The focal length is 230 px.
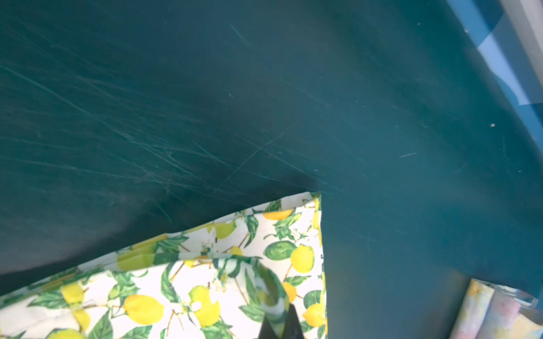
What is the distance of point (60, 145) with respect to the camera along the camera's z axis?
0.403 feet

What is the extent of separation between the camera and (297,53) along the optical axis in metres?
0.161

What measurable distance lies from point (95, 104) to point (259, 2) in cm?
11.0

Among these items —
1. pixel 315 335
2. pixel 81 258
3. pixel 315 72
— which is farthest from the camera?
pixel 315 335

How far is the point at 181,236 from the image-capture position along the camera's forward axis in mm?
147

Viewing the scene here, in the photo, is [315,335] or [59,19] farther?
[315,335]

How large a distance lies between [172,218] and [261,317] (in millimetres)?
81

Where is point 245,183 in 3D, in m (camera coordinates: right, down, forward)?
(-0.018, 0.010, 0.164)

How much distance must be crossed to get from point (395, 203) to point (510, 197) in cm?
24.3

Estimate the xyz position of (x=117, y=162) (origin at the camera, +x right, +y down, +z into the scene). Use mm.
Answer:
(-86, -4, 133)

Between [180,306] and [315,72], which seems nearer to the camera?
[180,306]

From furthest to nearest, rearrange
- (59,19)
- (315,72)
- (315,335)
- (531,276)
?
(531,276)
(315,335)
(315,72)
(59,19)

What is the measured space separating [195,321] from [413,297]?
10.20 inches

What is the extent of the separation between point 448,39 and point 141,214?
296 millimetres

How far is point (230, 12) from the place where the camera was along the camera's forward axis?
5.55 inches

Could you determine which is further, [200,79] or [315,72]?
[315,72]

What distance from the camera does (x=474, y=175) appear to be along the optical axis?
275mm

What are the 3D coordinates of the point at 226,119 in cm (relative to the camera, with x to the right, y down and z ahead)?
(-2.9, -3.0, 15.1)

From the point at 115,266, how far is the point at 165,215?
34 mm

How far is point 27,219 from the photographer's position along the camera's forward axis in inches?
4.86

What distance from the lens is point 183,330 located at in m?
0.141

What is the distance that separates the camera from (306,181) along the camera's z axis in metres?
0.183

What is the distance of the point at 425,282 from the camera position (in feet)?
0.903
